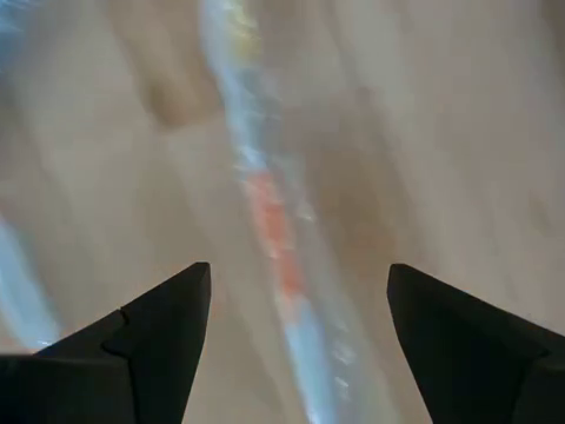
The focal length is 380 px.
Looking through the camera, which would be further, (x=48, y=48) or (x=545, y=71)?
(x=545, y=71)

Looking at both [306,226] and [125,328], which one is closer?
[125,328]

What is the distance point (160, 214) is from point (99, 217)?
0.077 ft

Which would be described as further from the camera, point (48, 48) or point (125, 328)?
point (48, 48)

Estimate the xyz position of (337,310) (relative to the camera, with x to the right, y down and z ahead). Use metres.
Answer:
(0.022, 0.040, 0.158)

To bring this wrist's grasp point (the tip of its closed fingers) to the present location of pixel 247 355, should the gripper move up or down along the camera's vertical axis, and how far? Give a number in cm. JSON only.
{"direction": "down", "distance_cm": 4.0}

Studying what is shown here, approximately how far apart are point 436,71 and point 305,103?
5.3cm

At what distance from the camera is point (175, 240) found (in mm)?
148

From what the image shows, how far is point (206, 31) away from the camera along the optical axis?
0.462ft

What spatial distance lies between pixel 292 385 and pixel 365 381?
0.102ft

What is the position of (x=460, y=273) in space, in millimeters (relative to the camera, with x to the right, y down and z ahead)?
(74, 26, 162)

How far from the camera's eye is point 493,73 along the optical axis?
0.155 m

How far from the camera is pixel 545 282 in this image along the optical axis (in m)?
0.167

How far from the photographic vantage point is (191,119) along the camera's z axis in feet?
0.471

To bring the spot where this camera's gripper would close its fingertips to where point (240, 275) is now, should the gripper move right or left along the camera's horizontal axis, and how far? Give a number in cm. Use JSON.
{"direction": "left", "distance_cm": 2.2}

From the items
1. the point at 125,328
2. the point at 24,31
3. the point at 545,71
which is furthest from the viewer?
the point at 545,71

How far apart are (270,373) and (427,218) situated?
0.298 feet

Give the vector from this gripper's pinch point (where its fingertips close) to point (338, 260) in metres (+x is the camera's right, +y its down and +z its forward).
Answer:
(0.017, 0.001, 0.046)

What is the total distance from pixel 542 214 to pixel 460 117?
0.178 feet

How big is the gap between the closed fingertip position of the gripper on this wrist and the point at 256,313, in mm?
52

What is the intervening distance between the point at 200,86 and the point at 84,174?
0.056m

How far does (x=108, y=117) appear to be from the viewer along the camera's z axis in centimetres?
14.0

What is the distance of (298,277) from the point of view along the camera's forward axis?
0.507 feet

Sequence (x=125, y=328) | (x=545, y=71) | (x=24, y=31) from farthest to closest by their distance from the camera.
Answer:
(x=545, y=71)
(x=24, y=31)
(x=125, y=328)

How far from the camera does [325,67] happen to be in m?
0.147

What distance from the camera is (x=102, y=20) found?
136 mm

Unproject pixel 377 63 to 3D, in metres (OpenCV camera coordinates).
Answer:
(0.036, -0.057, 0.149)
